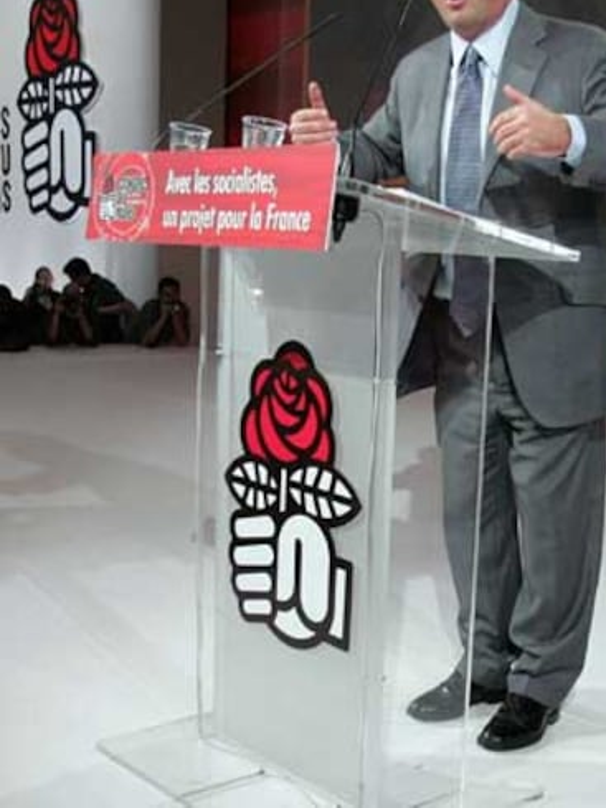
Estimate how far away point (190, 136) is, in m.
1.838
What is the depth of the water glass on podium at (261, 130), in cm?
174.1
